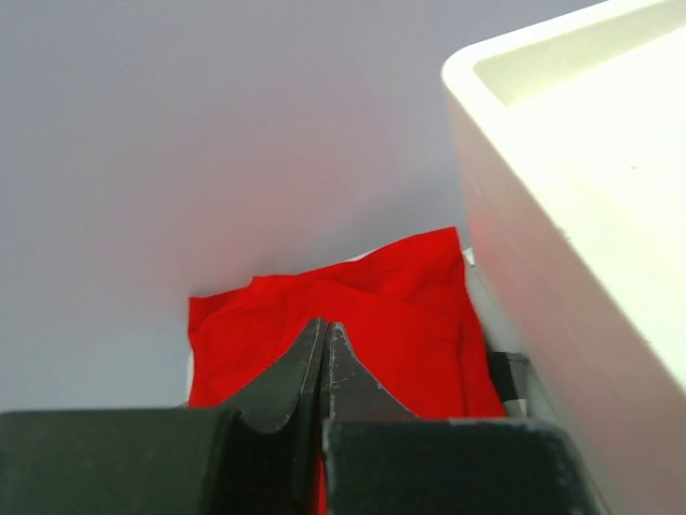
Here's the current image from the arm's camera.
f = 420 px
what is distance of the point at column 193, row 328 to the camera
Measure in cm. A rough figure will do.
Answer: 36
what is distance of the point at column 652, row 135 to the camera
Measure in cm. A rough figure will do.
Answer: 18
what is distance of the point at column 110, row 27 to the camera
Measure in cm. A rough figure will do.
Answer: 21
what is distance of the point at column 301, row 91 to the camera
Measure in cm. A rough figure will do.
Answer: 28
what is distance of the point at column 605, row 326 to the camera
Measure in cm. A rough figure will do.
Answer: 14
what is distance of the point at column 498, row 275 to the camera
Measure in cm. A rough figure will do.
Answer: 26
